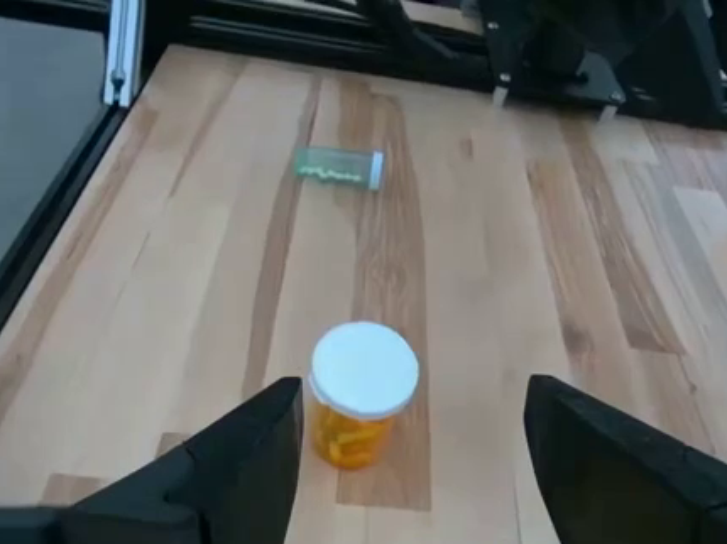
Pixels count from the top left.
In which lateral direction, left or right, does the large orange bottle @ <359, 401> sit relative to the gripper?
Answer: left
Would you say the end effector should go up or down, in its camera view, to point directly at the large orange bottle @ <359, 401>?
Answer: down
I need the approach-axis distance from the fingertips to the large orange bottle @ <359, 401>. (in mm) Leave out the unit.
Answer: 96
